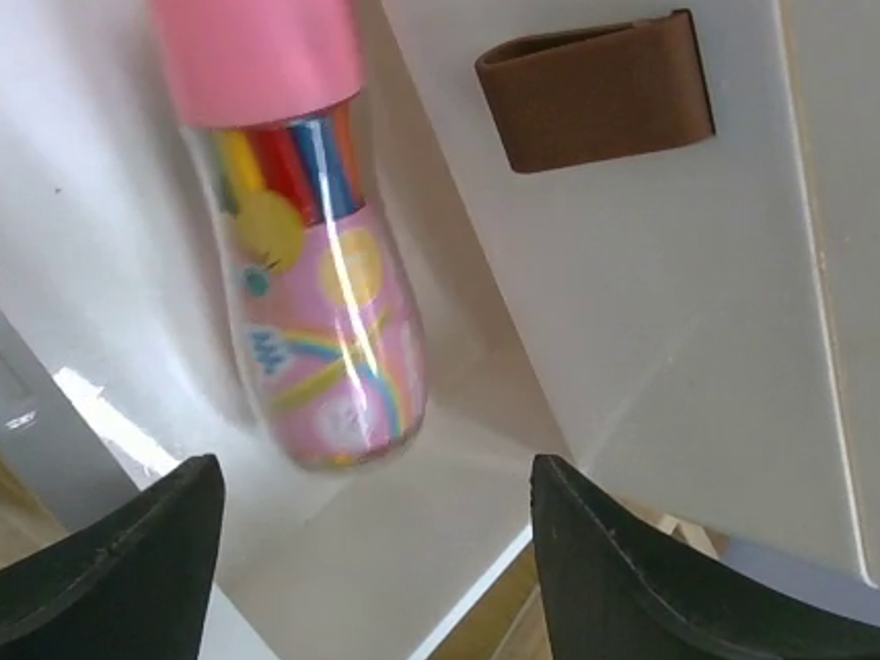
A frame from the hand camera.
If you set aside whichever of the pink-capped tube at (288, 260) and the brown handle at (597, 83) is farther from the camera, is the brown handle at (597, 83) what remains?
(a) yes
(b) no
a
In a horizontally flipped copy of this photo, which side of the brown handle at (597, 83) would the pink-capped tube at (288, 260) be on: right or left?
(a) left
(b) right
b
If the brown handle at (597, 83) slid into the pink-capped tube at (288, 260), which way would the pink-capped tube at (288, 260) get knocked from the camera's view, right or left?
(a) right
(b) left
b
